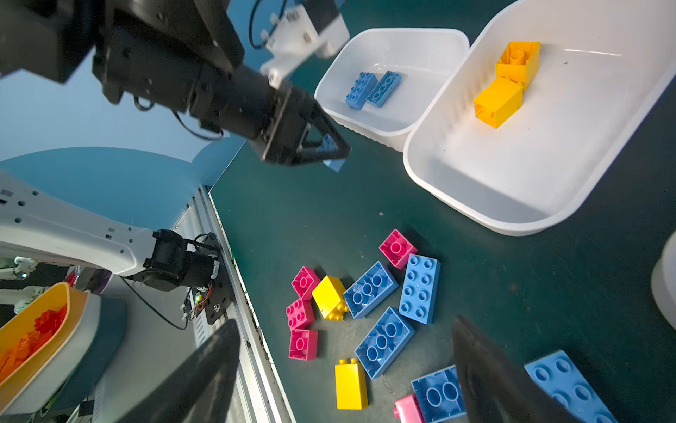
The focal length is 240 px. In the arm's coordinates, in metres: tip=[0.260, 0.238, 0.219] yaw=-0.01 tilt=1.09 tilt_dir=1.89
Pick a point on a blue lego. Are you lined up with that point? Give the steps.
Blue lego: pixel (390, 333)
Where the gripper would land if lowered straight down: (443, 336)
Gap right in the image ≈ -0.050 m
Gap up in the image ≈ 0.003 m
Image right, in the arm's axes = (cos(yaw), sin(yaw)) = (cos(-0.01), sin(-0.01)) = (1.000, -0.010)
Image up, in the arm's axes = (-sin(yaw), cos(yaw)) = (0.010, 1.000)
Move = gap right × image right + gap up × image up = -0.050 × (1.000, -0.010) + 0.003 × (0.010, 1.000) = (-0.050, 0.004) m
Goal = tip + move = (0.260, 0.238) + (-0.050, 0.004) = (0.210, 0.242) m
Length of the move = √((-0.050)² + 0.004²) = 0.050 m
Lined up (within 0.02 m)? 0.050 ≥ 0.02, so no
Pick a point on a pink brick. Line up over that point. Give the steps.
Pink brick: pixel (395, 247)
Where the gripper would land if lowered straight down: (443, 336)
Gap right in the image ≈ -0.033 m
Gap up in the image ≈ 0.092 m
Image right, in the arm's axes = (cos(yaw), sin(yaw)) = (cos(-0.01), sin(-0.01)) = (1.000, -0.010)
Image up, in the arm's axes = (-sin(yaw), cos(yaw)) = (0.010, 1.000)
Move = gap right × image right + gap up × image up = -0.033 × (1.000, -0.010) + 0.092 × (0.010, 1.000) = (-0.032, 0.092) m
Goal = tip + move = (0.260, 0.238) + (-0.032, 0.092) = (0.228, 0.330) m
Length of the move = √((-0.032)² + 0.092²) = 0.097 m
Lined up before moving (within 0.02 m)? 0.097 ≥ 0.02, so no
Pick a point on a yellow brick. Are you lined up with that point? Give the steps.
Yellow brick: pixel (350, 378)
Where the gripper would land if lowered straight down: (443, 336)
Gap right in the image ≈ -0.105 m
Gap up in the image ≈ -0.036 m
Image right, in the arm's axes = (cos(yaw), sin(yaw)) = (cos(-0.01), sin(-0.01)) = (1.000, -0.010)
Image up, in the arm's axes = (-sin(yaw), cos(yaw)) = (0.010, 1.000)
Move = gap right × image right + gap up × image up = -0.105 × (1.000, -0.010) + (-0.036) × (0.010, 1.000) = (-0.105, -0.035) m
Goal = tip + move = (0.260, 0.238) + (-0.105, -0.035) = (0.155, 0.203) m
Length of the move = √((-0.105)² + (-0.035)²) = 0.111 m
Lined up (within 0.02 m)? 0.111 ≥ 0.02, so no
